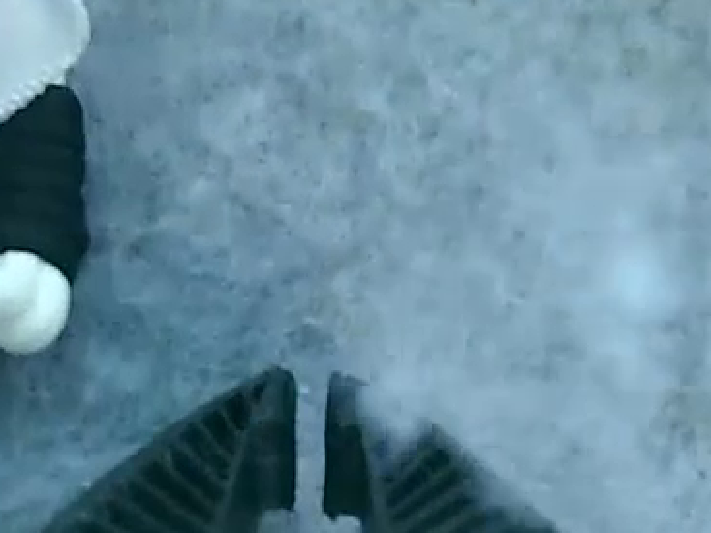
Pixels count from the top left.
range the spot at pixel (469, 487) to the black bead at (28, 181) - 7.8 centimeters
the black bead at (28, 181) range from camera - 13.1 centimeters
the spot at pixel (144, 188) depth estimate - 14.5 centimeters
